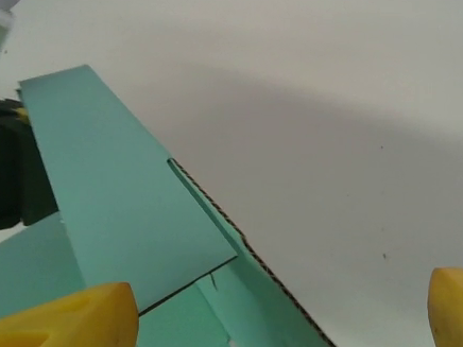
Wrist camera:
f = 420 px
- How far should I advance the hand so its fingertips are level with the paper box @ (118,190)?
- about 6.2 cm
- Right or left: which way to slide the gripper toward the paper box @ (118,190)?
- left
